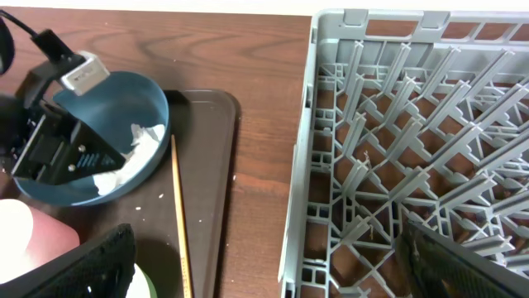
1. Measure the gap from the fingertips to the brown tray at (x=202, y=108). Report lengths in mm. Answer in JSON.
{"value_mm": 337}
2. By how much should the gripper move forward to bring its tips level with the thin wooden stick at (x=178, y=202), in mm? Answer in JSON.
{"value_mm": 203}
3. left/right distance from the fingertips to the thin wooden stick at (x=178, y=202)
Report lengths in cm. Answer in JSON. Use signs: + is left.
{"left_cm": 10.5}
